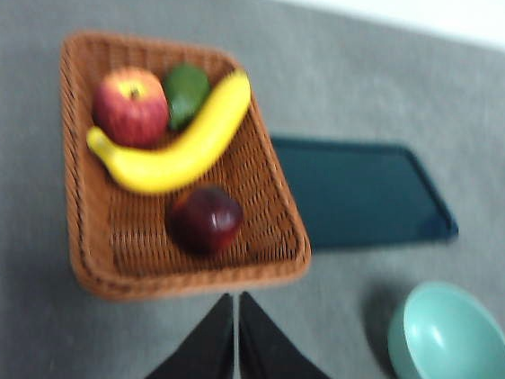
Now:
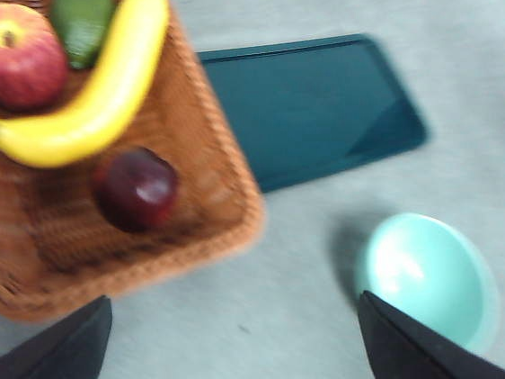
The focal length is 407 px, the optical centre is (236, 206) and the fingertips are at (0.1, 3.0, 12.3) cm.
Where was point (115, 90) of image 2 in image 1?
[202, 144]
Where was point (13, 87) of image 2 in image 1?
[129, 128]
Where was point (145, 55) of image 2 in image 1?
[229, 124]
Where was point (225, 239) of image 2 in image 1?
[277, 268]
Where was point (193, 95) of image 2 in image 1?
[262, 160]
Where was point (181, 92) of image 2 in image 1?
[251, 157]
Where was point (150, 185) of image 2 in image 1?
[222, 214]
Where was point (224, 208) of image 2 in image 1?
[276, 248]
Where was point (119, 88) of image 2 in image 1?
[206, 143]
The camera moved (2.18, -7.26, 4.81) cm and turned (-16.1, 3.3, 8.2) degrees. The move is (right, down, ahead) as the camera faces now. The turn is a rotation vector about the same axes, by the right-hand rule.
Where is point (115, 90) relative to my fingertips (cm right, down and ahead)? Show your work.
In image 1: (202, 144)
Lens distortion: small
With the camera's turn undone = (202, 144) rotated by (16.1, -3.3, -8.2) degrees = (156, 26)
Shift in y = 26 - 90 = -64 px
Pixels from centre = 26 - 206 = -180 px
Depth = (focal length * move down - pixels from centre * move ahead) / shift = (407 * (-7.26) - (-180) * 4.81) / (-64) = (-2954.82 - (-865.8)) / (-64) = -2089.02 / (-64) = 32.6 cm
Right of the camera = (x - centre x) * depth / focal length = (115 - 236) * 32.6 / 407 = -9.7 cm
Down from the camera = (y - centre y) * depth / focal length = (90 - 206) * 32.6 / 407 = -9.3 cm
From the fingertips = (right, down, depth) - fingertips = (-9.7, -9.3, 32.6) - (0.1, 3.0, 12.3) = (-9.8, -12.3, 20.3) cm
Would the fingertips close on that exact spot? no
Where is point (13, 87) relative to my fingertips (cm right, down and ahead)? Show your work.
In image 1: (129, 128)
Lens distortion: small
With the camera's turn undone = (129, 128) rotated by (16.1, -3.3, -8.2) degrees = (72, 17)
Shift in y = 17 - 87 = -70 px
Pixels from centre = 17 - 206 = -189 px
Depth = (focal length * move down - pixels from centre * move ahead) / shift = (407 * (-7.26) - (-189) * 4.81) / (-70) = (-2954.82 - (-909.09)) / (-70) = -2045.73 / (-70) = 29.2 cm
Right of the camera: about -15.9 cm
Down from the camera: about -8.4 cm
From the fingertips = (right, down, depth) - fingertips = (-15.9, -8.4, 29.2) - (0.1, 3.0, 12.3) = (-16.0, -11.4, 16.9) cm
Would the fingertips close on that exact spot? no
